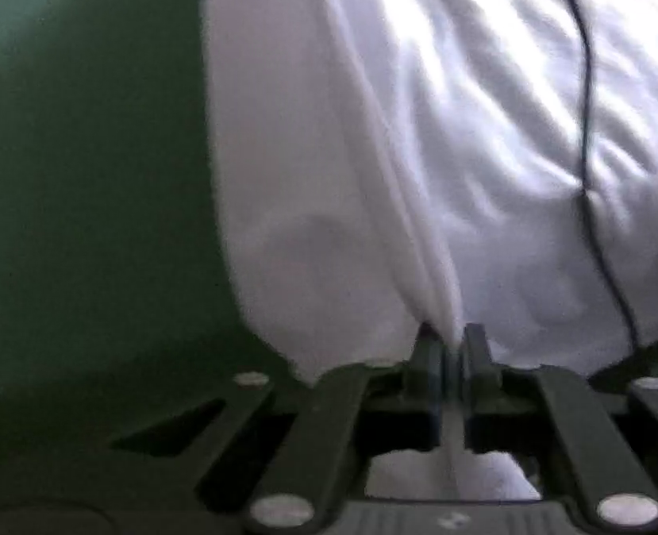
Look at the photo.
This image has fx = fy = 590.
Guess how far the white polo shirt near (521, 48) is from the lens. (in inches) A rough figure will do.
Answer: 9
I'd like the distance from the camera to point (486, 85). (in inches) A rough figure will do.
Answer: 9
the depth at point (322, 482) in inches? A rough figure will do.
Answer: 3
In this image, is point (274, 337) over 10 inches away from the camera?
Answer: no
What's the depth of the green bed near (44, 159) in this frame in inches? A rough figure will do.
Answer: 11
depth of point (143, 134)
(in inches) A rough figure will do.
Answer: 11
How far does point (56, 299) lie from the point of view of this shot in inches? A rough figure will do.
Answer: 9
